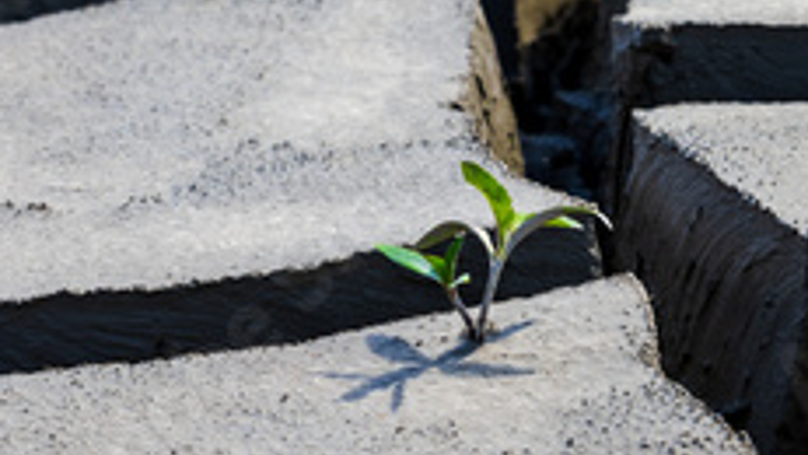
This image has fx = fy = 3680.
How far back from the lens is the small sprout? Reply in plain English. About 89 cm from the camera.
